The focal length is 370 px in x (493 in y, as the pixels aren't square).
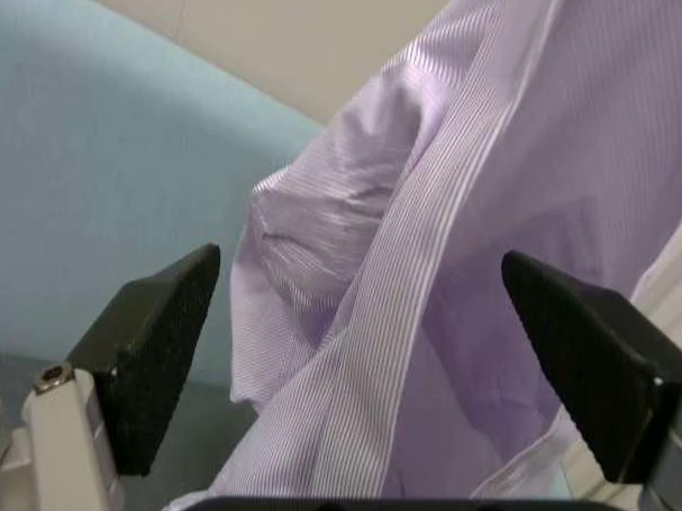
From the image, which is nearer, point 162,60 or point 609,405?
point 609,405

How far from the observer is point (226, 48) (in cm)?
56.8

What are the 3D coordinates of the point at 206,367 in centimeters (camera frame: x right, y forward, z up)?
(-23.6, 62.8, -14.7)

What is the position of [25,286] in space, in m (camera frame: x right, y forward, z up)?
(-0.437, 0.487, -0.033)

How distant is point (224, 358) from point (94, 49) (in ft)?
1.291

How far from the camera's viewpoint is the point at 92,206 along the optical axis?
475mm

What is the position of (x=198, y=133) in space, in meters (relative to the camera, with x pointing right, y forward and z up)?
(-0.191, 0.484, 0.123)

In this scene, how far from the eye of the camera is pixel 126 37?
0.448 meters

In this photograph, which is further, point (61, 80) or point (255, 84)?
point (255, 84)

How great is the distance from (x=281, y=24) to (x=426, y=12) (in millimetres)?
253

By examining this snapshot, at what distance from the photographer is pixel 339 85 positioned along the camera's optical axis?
648 millimetres

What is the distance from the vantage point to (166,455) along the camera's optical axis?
500 millimetres

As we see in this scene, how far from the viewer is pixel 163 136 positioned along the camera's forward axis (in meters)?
0.471

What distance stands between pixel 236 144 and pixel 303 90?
0.587 feet

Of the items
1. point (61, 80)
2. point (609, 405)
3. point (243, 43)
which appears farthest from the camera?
point (243, 43)

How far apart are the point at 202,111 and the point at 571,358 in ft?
1.581

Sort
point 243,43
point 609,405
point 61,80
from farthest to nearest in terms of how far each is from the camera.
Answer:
1. point 243,43
2. point 61,80
3. point 609,405

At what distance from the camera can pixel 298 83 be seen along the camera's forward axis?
0.624 meters

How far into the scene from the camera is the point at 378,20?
24.41 inches

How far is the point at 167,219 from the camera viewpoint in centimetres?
51.3

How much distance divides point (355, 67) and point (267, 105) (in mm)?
183

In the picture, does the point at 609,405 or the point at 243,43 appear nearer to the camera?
the point at 609,405

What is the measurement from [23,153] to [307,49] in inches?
16.02
